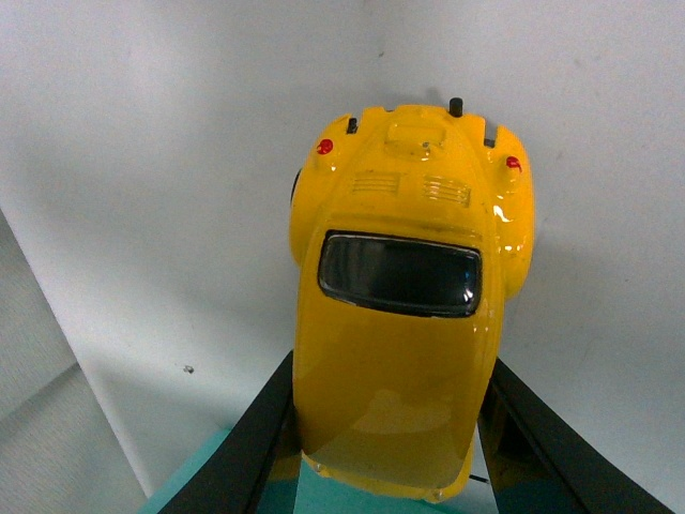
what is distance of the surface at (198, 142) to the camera 12.9 cm
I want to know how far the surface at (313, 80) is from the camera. 10.6 cm
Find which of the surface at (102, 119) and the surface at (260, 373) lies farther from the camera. the surface at (260, 373)
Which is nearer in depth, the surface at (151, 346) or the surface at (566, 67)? the surface at (566, 67)
